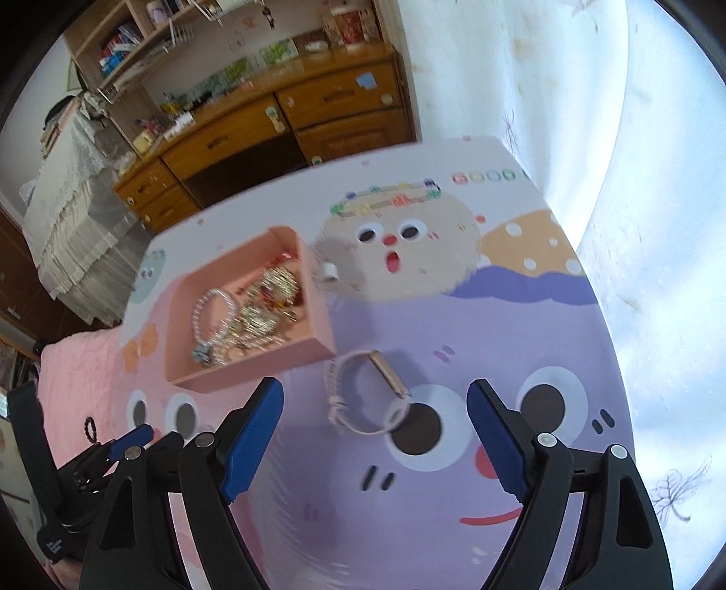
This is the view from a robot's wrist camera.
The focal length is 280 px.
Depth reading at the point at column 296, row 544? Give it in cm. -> 16.8 centimeters.
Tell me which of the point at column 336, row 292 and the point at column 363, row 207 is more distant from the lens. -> The point at column 363, row 207.
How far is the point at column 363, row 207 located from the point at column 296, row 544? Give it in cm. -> 35.3 centimeters.
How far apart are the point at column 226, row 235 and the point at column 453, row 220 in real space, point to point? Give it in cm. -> 30.9 centimeters.
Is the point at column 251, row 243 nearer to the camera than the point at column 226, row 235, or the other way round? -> The point at column 251, row 243.
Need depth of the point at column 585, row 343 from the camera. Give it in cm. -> 19.0 centimeters.
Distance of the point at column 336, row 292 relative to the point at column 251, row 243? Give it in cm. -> 10.5 centimeters.
